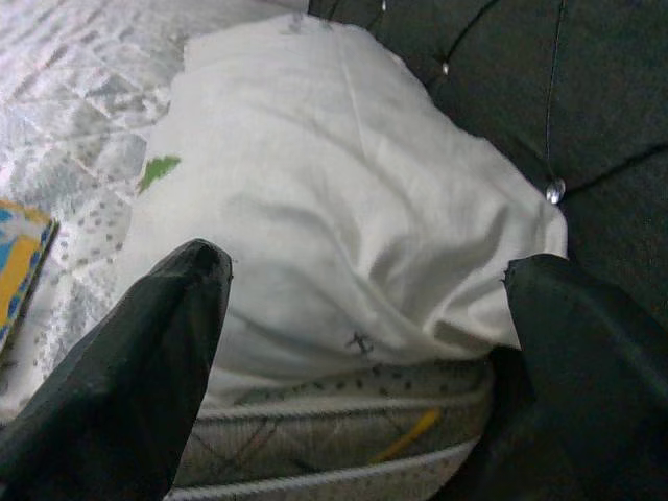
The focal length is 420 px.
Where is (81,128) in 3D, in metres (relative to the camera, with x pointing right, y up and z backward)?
(-0.331, 0.154, -0.555)

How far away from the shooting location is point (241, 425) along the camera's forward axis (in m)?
0.32

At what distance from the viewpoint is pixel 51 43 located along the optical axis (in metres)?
0.73

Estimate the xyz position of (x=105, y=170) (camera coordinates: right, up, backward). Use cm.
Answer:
(-27.2, 9.0, -50.3)

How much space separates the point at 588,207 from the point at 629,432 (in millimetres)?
304

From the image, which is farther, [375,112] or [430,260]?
[375,112]

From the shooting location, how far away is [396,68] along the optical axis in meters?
0.50

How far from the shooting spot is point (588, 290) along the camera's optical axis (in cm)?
7.6

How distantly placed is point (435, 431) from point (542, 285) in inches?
12.84

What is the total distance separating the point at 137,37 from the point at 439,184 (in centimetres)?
81.9

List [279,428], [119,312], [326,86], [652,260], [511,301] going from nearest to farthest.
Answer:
[119,312] < [511,301] < [652,260] < [279,428] < [326,86]

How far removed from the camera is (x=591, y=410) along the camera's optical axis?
7.1 cm

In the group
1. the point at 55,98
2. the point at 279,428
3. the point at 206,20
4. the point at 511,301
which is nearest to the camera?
the point at 511,301

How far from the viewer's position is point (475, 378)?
37.6 centimetres

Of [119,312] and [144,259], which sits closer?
[119,312]

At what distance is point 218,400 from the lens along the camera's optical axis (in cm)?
30.7

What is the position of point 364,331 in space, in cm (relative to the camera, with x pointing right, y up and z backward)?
(2.1, -5.8, -28.8)

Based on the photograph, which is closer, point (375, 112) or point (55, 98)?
point (375, 112)

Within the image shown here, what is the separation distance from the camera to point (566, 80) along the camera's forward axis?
13.69 inches

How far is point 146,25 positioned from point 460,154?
871mm

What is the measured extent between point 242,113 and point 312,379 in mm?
226

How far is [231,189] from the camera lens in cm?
29.8

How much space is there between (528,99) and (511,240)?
16.8 cm
